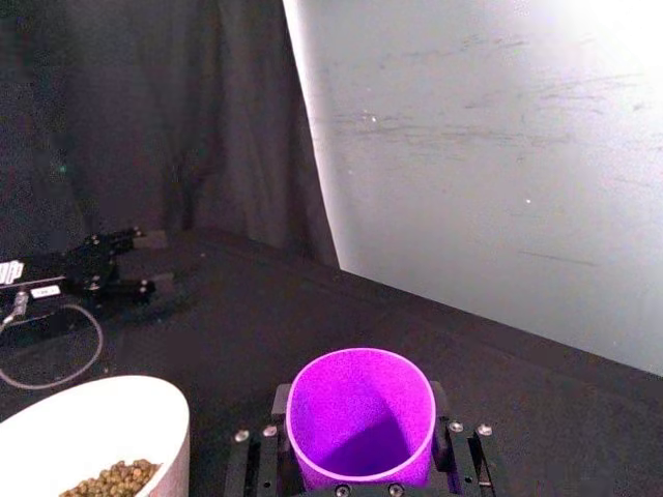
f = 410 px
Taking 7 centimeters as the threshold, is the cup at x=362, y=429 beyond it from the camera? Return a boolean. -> True
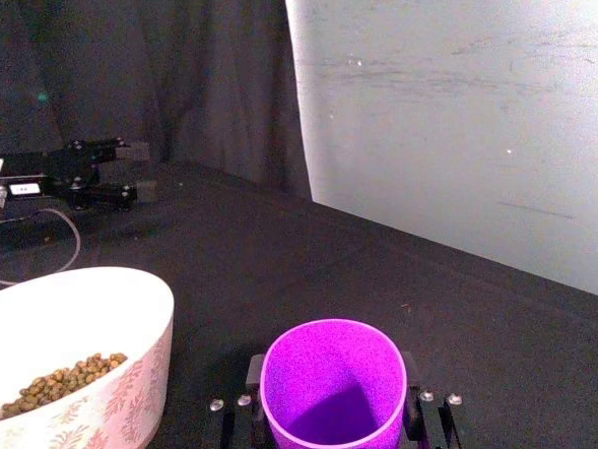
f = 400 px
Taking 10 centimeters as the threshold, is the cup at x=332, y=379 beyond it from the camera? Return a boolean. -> True
